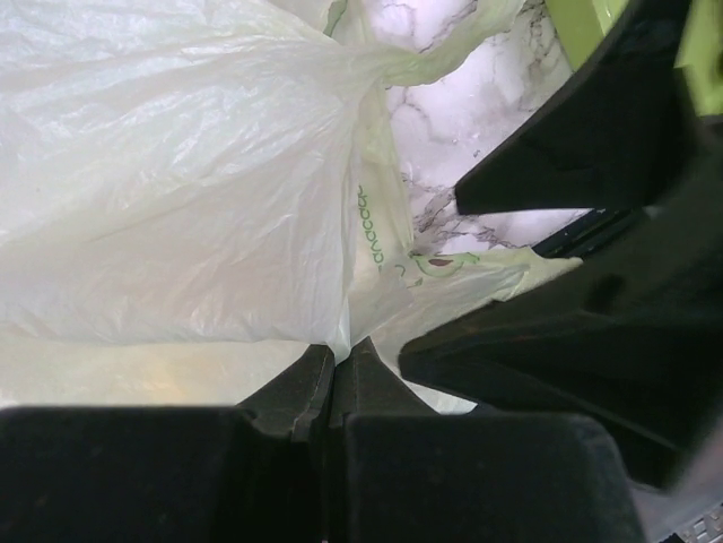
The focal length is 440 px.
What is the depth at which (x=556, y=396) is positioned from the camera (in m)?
0.12

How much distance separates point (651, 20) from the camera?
135 mm

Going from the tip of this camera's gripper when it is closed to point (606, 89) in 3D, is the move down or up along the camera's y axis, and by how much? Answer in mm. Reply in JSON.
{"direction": "up", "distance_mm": 84}

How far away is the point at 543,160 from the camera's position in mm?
179

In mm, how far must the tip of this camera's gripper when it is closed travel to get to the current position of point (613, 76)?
127

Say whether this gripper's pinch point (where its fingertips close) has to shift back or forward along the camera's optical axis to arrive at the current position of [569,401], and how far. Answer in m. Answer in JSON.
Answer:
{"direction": "back", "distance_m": 0.034}

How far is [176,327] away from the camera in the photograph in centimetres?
30.1

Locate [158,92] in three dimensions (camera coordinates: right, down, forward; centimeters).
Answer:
(-12.4, -11.2, 26.5)

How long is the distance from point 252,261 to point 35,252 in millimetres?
140

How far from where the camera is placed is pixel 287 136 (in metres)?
0.27

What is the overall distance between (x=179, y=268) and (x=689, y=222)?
28.2 centimetres

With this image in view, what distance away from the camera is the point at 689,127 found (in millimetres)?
134

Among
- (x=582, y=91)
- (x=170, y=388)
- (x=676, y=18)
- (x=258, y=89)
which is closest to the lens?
(x=676, y=18)

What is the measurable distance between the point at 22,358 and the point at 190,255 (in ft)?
0.50

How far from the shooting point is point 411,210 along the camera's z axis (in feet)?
1.23

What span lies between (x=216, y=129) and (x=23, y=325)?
0.623ft

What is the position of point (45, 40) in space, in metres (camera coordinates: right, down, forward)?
(-0.181, -0.134, 0.249)

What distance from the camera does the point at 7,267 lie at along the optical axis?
0.28 meters

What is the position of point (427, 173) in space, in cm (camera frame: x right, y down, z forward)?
(5.2, -8.6, 36.8)

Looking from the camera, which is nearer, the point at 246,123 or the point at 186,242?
the point at 246,123

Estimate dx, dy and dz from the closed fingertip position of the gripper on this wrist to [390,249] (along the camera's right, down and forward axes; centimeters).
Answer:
(2.8, -4.2, 23.1)

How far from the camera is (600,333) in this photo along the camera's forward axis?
0.10m

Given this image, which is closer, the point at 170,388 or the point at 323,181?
the point at 323,181

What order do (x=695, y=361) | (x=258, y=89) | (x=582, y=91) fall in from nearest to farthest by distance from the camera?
(x=695, y=361), (x=582, y=91), (x=258, y=89)

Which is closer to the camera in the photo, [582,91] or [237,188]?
[582,91]

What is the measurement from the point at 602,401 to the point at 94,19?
30.9cm

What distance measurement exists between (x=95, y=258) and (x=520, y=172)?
266mm
